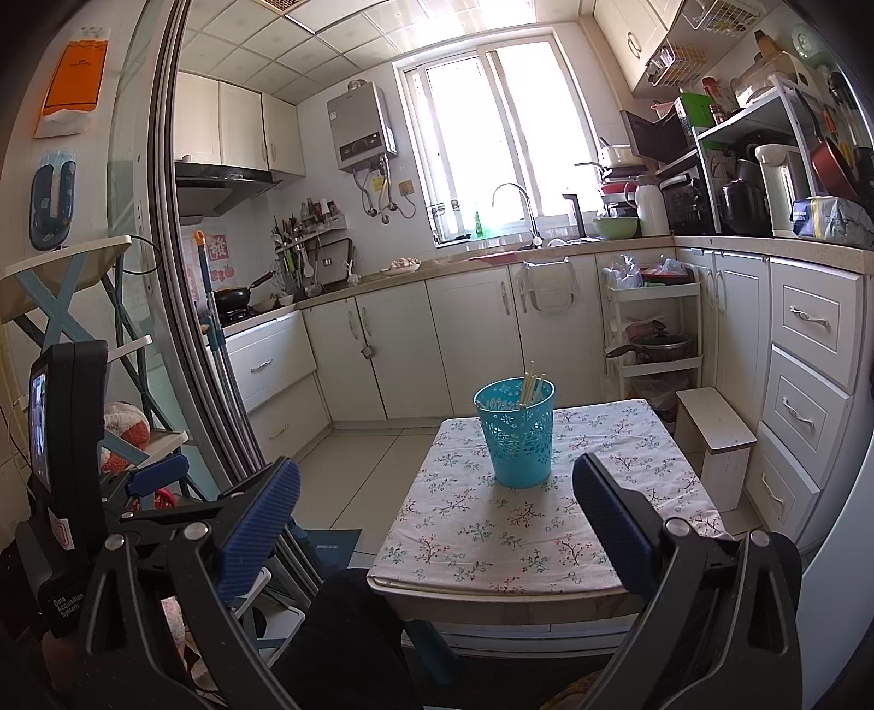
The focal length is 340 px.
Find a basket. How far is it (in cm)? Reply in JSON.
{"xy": [517, 435], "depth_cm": 48.6}
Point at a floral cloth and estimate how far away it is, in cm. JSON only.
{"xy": [462, 531], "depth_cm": 45.8}
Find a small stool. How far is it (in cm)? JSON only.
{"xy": [711, 430], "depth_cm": 70.3}
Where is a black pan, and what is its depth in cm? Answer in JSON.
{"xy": [229, 299], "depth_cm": 148.0}
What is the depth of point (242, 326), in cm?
126.1
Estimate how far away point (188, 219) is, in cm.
143.4
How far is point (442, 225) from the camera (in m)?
1.895
